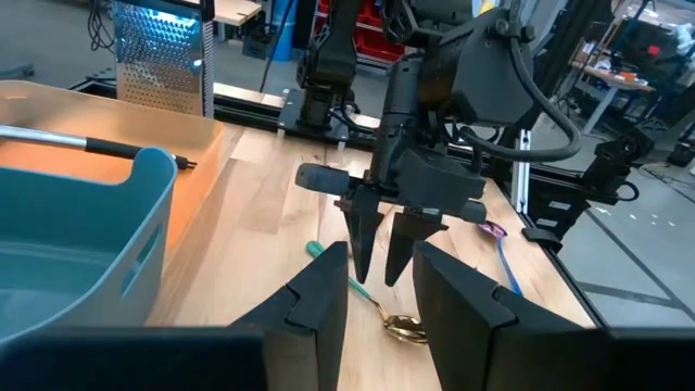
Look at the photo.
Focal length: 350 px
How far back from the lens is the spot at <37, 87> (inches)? 16.6
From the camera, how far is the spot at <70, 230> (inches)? 11.9
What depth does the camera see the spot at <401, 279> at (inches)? 15.4
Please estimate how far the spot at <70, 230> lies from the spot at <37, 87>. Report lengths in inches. 9.6
